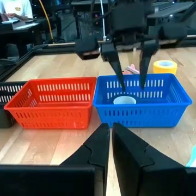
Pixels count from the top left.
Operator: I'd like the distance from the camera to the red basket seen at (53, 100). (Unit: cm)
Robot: About 40.5cm
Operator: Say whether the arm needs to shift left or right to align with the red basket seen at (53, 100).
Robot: Left
